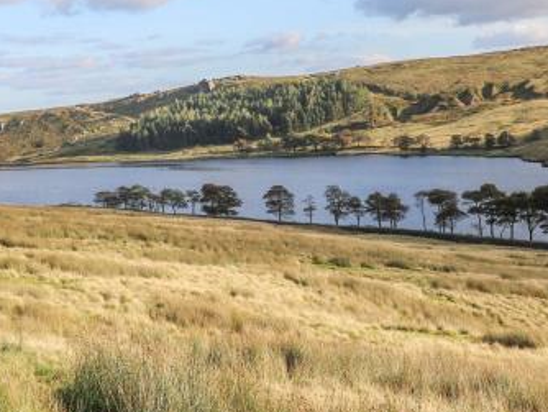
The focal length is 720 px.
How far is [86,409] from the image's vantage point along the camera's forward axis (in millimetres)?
8624

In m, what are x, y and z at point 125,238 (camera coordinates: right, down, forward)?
(-8.78, 1.90, 42.85)

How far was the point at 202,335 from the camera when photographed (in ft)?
50.3

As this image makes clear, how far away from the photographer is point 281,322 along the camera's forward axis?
2151 centimetres

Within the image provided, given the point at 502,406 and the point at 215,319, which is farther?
the point at 215,319

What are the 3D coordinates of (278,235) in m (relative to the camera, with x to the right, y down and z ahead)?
(0.31, 2.22, 56.02)

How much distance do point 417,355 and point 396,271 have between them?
90.5ft

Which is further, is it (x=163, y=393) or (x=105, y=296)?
(x=105, y=296)

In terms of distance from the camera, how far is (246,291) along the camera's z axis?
28784 mm

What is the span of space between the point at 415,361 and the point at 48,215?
41213 millimetres

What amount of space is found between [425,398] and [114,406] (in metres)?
4.10

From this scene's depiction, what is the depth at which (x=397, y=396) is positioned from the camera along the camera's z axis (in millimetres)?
10007

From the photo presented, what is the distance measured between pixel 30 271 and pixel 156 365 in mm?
19508

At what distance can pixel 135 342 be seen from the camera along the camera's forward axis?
36.4 feet

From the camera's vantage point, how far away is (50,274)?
26.6m

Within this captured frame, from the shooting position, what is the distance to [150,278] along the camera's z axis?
2880 centimetres

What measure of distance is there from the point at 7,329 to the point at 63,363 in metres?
4.97

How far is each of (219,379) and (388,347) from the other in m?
10.1

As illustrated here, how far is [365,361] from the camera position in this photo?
1385 cm

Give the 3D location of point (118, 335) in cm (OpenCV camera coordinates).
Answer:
(-266, 220, 1260)

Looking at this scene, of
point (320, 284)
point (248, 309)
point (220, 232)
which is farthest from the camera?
point (220, 232)

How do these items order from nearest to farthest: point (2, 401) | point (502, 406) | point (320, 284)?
point (2, 401), point (502, 406), point (320, 284)

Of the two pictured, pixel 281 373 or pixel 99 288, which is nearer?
pixel 281 373
